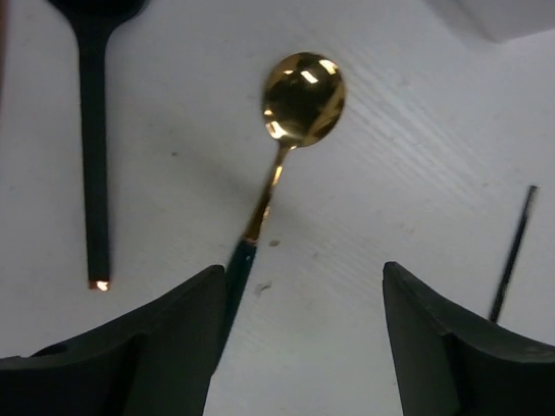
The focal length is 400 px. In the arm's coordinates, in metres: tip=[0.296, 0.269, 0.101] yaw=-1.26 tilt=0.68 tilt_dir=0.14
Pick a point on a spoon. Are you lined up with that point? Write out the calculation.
Spoon: pixel (95, 1)
Going straight down, the gripper lands at: (290, 228)
Offset right in the image ≈ -0.078 m
Offset up in the image ≈ 0.106 m
Image right, in the arm's axes = (cos(yaw), sin(yaw)) = (cos(-1.26), sin(-1.26)) = (0.306, -0.952)
Image up, in the arm's axes = (-sin(yaw), cos(yaw)) = (0.952, 0.306)
Move = offset right * image right + offset up * image up = -0.078 * (0.306, -0.952) + 0.106 * (0.952, 0.306) = (0.077, 0.107) m
Goal = tip + move = (0.296, 0.269) + (0.077, 0.107) = (0.373, 0.376) m
Distance to move = sqrt(0.077^2 + 0.107^2) = 0.132 m
Lined up (within 0.02 m)? 0.132 >= 0.02, so no
